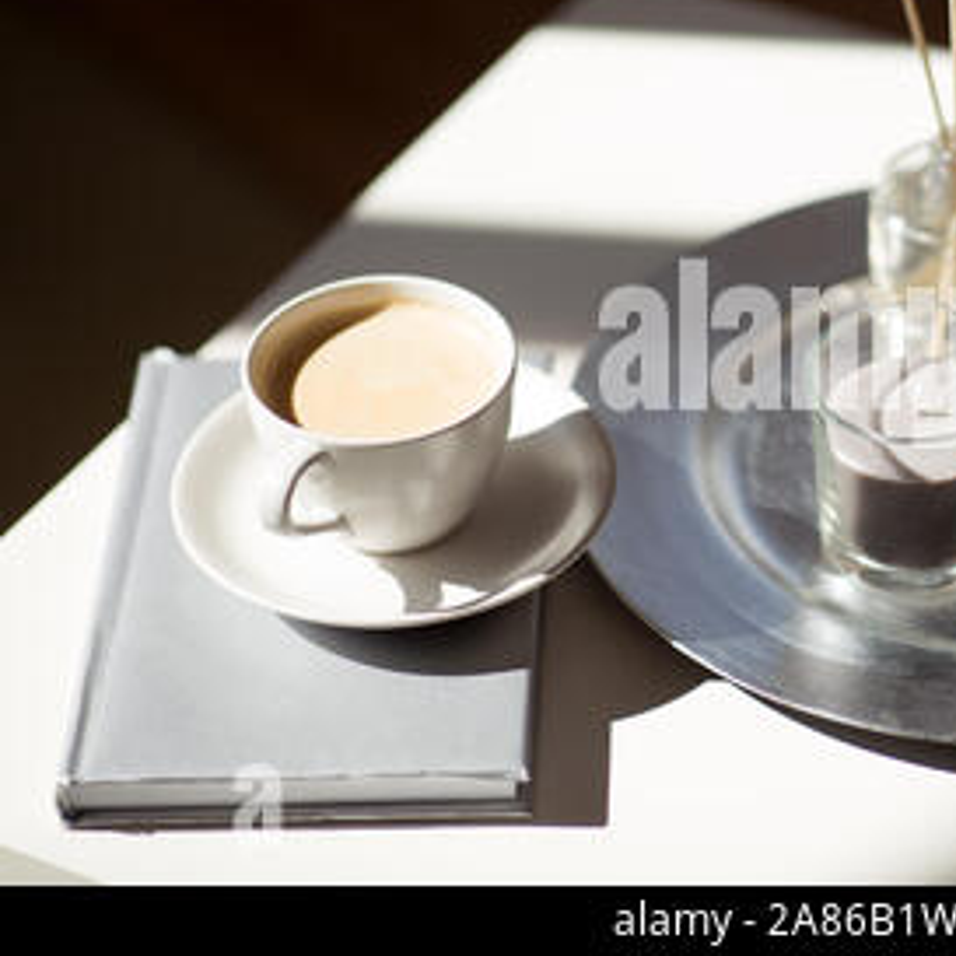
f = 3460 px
The distance between the lens and the white saucer is 1198 millimeters.
The physical width of the gray notebook comes out to 151 millimeters.
At full length, the white saucer measures close to 150 millimeters.
The range from the camera to the gray notebook is 1173 millimeters.
